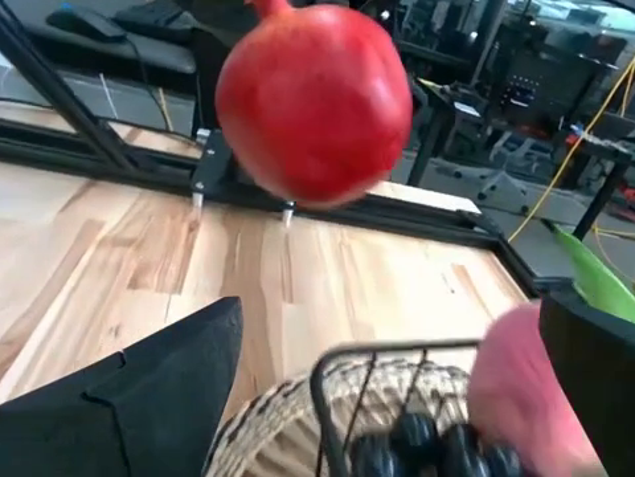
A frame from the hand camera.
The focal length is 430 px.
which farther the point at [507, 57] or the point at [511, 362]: The point at [507, 57]
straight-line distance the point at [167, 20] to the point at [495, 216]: 260.9 cm
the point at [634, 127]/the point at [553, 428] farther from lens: The point at [634, 127]
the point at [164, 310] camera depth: 35.5 cm
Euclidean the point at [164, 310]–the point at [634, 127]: 284.4 cm
